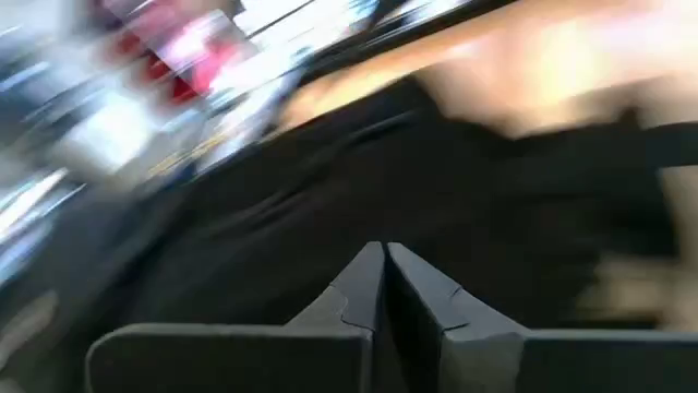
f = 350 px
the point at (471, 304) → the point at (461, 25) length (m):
0.518
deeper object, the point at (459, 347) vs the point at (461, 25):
point at (461, 25)
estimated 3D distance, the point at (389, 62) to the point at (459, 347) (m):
0.539
